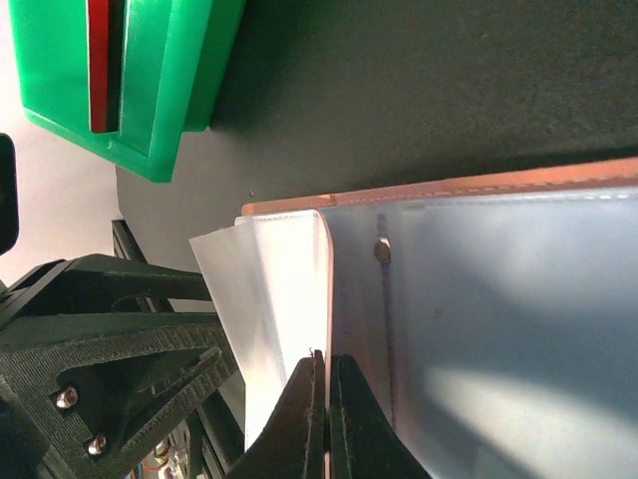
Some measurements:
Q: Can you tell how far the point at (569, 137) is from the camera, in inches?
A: 2.5 in
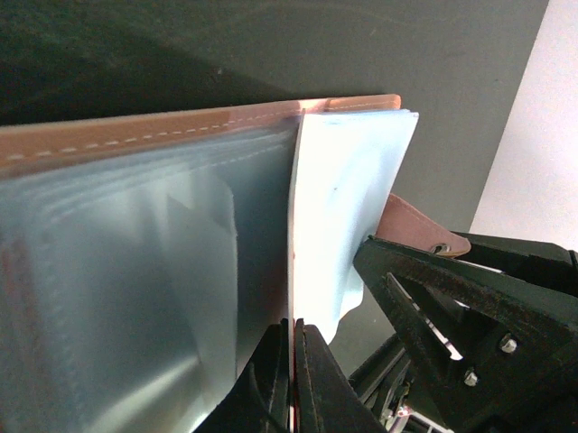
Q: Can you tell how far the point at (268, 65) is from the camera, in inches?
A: 3.3 in
